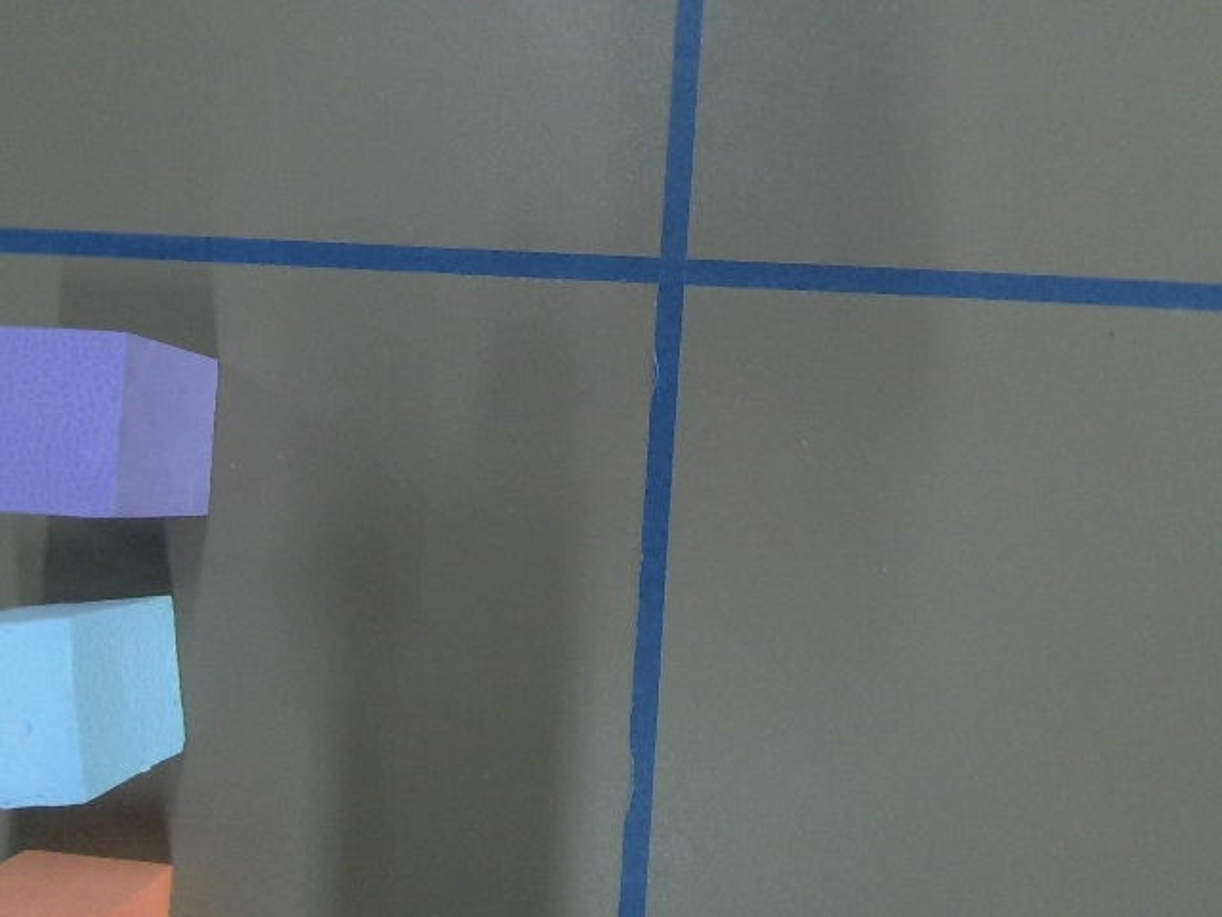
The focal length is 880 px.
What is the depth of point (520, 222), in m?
0.340
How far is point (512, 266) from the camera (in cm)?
33.9
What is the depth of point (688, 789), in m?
0.332
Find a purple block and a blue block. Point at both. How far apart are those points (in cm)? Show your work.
Purple block: pixel (107, 411), depth ≈ 28.4 cm
Blue block: pixel (90, 702), depth ≈ 28.7 cm
Offset in the image plane ≈ 9.5 cm
Depth offset = 28.7 - 28.4 = 0.3 cm
Straight-line distance = √(offset in the image plane² + depth offset²) = √(9.5² + 0.3²) = 9.5 cm
